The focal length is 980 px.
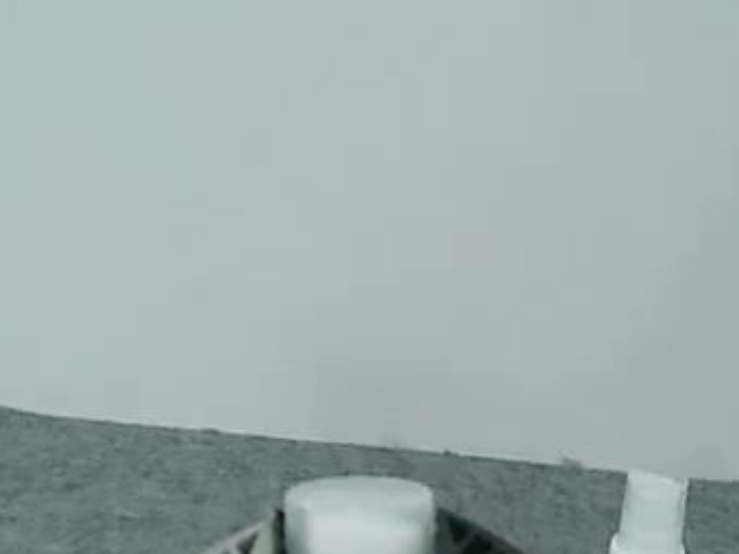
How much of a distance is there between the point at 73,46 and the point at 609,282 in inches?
9.87

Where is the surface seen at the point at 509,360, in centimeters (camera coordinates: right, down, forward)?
(6.8, 4.0, 47.1)

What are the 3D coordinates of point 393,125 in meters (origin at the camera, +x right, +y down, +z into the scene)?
(0.010, -0.063, 0.422)

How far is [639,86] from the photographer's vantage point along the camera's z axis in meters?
0.42

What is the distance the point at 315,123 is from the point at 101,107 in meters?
0.09

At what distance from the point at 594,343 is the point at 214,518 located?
197 mm

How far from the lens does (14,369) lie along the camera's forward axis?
0.46 meters

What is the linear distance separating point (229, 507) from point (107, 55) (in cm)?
18.9

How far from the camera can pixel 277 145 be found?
16.70 inches

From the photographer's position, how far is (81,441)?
43.2 cm

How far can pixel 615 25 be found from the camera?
408mm

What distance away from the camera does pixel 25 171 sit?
1.396ft

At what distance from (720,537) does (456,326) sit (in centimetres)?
16.4

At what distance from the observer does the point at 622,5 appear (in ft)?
1.33

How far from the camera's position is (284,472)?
437 millimetres

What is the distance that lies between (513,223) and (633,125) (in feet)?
0.21

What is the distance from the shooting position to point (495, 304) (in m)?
0.46

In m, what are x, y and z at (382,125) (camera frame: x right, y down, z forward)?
(0.006, -0.063, 0.422)
